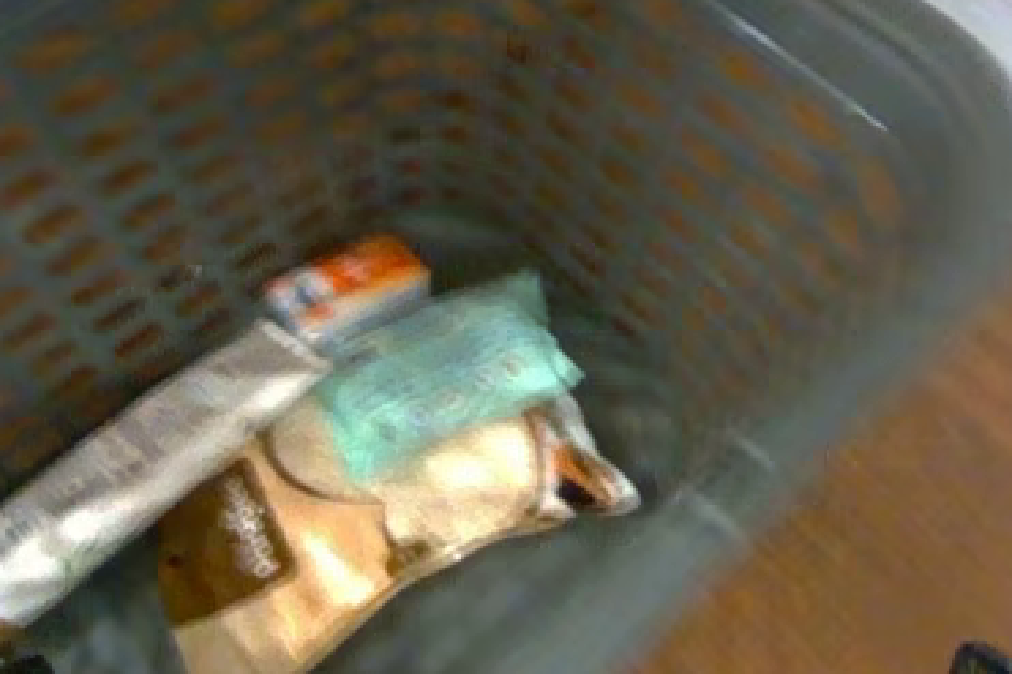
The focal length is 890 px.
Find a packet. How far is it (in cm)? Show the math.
Pixel: (298, 547)
Edge pixels: (166, 608), (572, 401)
Apparent size = sqrt((572 - 166)^2 + (608 - 401)^2) = 456 px
Real size ≈ 22.1 cm
Depth = focal length * real size / apparent size = 890 * 22.1 / 456 = 43.1 cm
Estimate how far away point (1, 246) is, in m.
0.345
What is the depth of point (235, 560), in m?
0.429
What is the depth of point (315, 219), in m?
0.468
